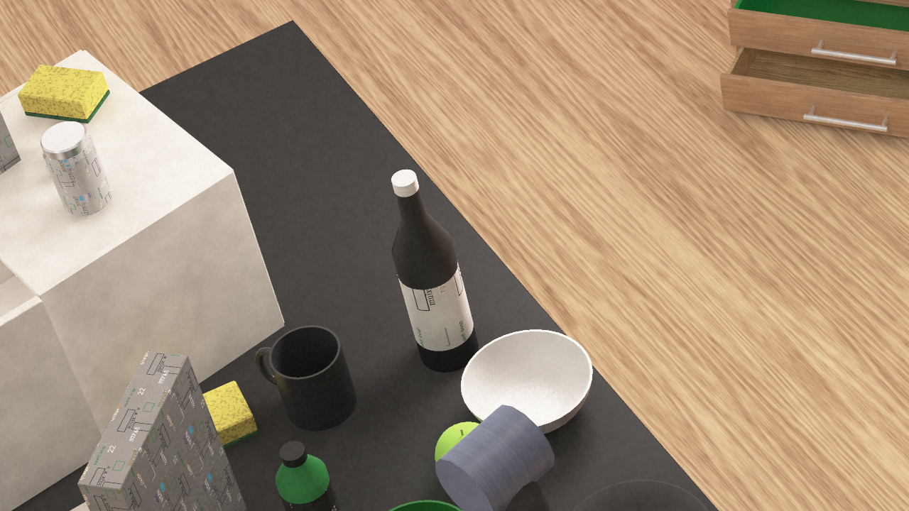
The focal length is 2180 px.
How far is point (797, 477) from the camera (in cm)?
360.1
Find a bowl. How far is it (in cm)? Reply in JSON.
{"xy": [529, 377], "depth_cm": 272.3}
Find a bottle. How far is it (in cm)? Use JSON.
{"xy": [431, 282], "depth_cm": 265.6}
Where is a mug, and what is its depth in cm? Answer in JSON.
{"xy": [310, 377], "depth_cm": 266.6}
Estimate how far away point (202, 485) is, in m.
2.53
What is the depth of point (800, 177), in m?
4.11
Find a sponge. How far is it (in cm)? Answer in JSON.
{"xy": [64, 94], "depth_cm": 280.8}
